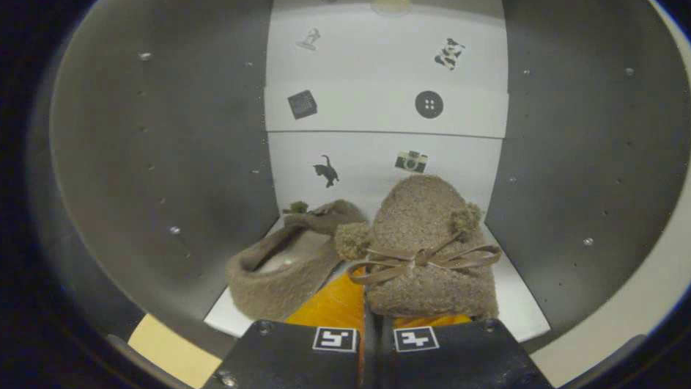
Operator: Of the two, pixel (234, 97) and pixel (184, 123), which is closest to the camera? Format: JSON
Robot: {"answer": "pixel (184, 123)"}
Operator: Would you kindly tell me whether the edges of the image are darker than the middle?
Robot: Yes, the corners are much darker.
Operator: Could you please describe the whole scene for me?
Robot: A wide-angle view looks past two dark gripper fingers with black-and-white square markers towards a pair of fuzzy brownish items, one of them tied with a ribbon bow and pom-poms. Behind them is a white panel with small pictures on it, including a cat, a button and a camera. Dark grey walls stand on either side.
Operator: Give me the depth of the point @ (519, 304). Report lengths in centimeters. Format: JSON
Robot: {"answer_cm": 18.7}
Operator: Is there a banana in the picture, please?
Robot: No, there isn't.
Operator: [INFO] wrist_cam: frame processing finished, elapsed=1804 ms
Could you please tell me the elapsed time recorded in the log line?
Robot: 1804 ms
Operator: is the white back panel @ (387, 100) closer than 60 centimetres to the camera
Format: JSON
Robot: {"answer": true}
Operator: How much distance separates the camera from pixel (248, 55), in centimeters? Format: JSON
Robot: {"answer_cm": 24.8}
